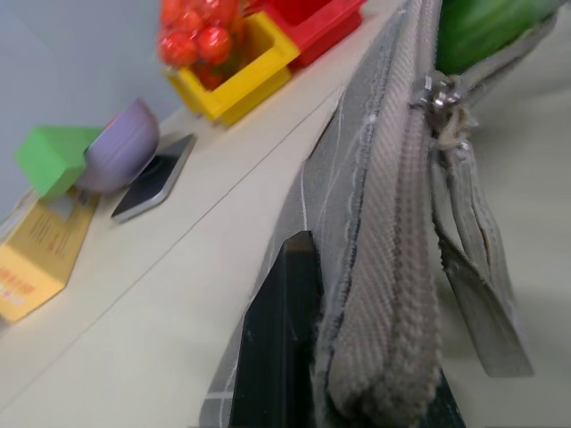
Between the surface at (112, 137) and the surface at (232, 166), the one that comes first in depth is the surface at (232, 166).
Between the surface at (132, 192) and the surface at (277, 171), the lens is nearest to the surface at (277, 171).
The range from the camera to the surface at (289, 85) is 40 centimeters.
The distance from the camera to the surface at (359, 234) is 6 centimeters.
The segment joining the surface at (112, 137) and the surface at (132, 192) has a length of 6 centimeters.
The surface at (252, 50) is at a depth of 42 centimeters.
